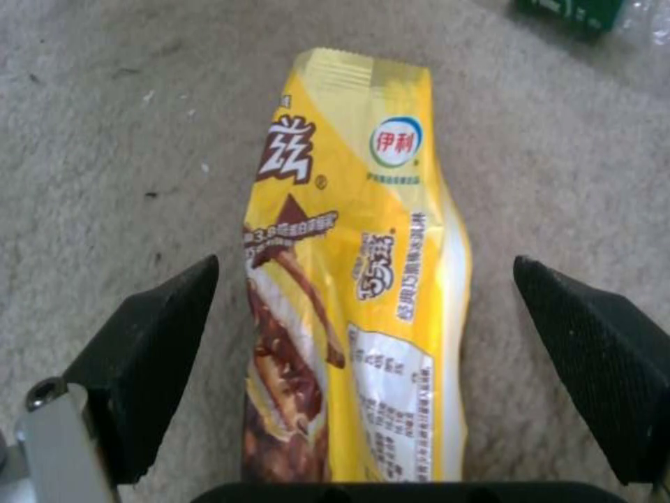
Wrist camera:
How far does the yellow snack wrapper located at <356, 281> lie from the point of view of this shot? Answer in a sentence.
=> The depth is 4.2 inches.
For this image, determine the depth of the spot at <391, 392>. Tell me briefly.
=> 3.7 inches.
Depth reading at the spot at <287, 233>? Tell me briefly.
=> Somewhere near 4.4 inches.
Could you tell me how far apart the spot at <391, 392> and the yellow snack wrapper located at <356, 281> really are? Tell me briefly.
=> About 1.1 inches.
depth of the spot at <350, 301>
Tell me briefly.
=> Depth: 4.1 inches.
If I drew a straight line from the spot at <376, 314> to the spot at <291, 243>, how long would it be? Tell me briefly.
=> Roughly 1.3 inches.
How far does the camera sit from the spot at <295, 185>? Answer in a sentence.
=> It's roughly 4.6 inches from the lens.
